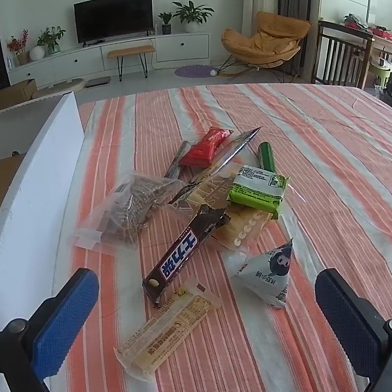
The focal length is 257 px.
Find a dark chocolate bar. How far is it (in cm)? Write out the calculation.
Pixel: (184, 254)
Opposite edges: (147, 295), (219, 208)
Apparent span = sqrt((219 - 147)**2 + (295 - 208)**2) = 113 px
True span ~ 10.3 cm
Depth = focal length * true span / apparent span = 257 * 10.3 / 113 = 23.4 cm
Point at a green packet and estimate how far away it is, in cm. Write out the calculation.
Pixel: (258, 189)
Opposite edges: (233, 180), (283, 198)
Apparent span = sqrt((283 - 233)**2 + (198 - 180)**2) = 53 px
True span ~ 5.2 cm
Depth = focal length * true span / apparent span = 257 * 5.2 / 53 = 25.2 cm
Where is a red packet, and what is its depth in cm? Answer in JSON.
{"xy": [206, 146], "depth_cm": 36.5}
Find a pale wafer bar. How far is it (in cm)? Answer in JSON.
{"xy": [165, 332], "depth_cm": 19.6}
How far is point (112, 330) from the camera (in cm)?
19.6
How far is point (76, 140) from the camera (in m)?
0.39
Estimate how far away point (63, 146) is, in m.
0.32
